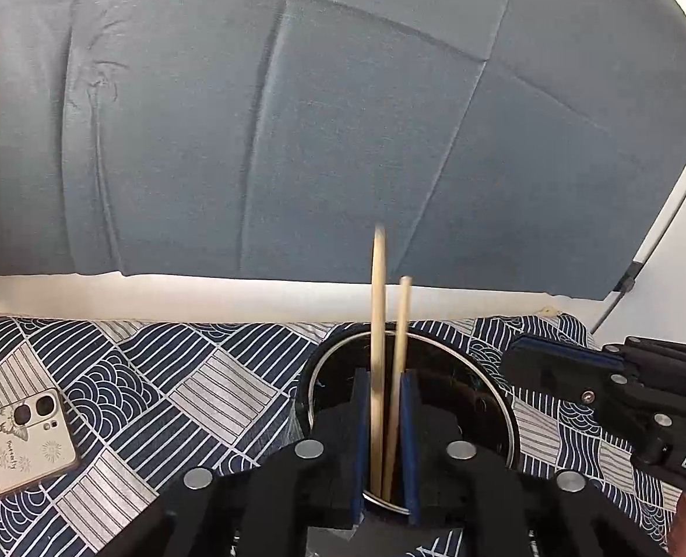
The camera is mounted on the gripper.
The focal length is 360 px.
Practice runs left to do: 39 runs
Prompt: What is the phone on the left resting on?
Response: The phone is resting on the blue-and-white patterned cloth.

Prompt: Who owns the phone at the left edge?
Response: The photo can't show who owns the phone, so I can't tell.

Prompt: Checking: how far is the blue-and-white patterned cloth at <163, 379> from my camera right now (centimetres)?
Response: 28.7

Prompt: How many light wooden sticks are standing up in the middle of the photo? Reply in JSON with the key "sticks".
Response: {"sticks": 2}

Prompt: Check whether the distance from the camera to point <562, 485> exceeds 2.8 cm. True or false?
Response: True.

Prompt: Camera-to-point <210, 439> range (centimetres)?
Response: 25.7

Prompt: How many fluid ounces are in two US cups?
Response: Two US cups hold 16 US fluid ounces.

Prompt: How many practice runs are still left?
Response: There are 39 runs left.

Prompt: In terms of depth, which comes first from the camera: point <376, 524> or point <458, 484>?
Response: point <458, 484>

